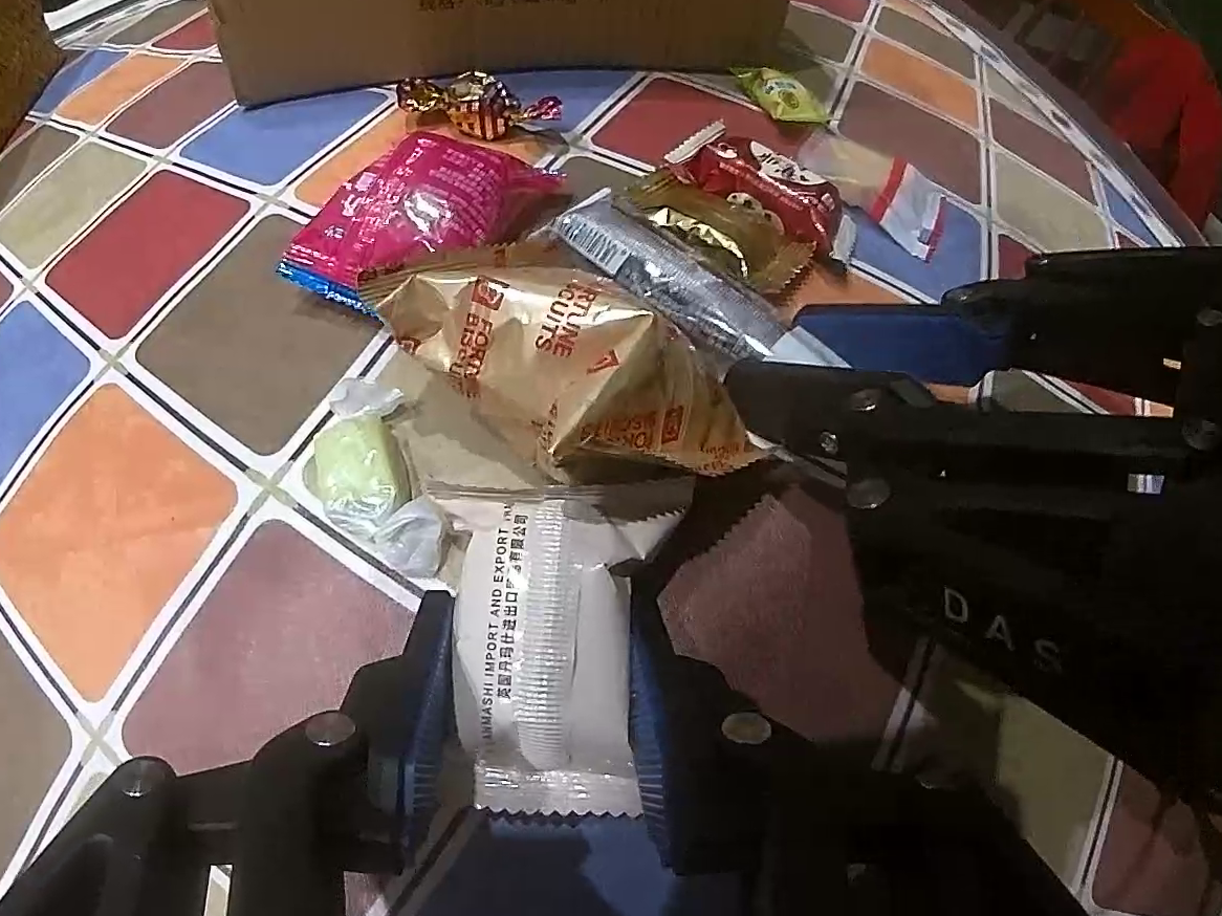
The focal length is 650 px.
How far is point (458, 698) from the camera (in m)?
0.100
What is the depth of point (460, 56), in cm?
22.3
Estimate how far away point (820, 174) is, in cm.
18.9
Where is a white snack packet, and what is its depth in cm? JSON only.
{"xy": [541, 657], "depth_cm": 9.9}
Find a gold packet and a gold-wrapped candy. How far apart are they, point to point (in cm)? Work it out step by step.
Gold packet: pixel (558, 360), depth: about 11.5 cm
Gold-wrapped candy: pixel (477, 104), depth: about 19.7 cm
Offset across the image: about 10.3 cm
Depth offset = 19.7 - 11.5 = 8.2 cm
Distance = sqrt(offset across the image^2 + depth offset^2) = sqrt(10.3^2 + 8.2^2) = 13.2 cm
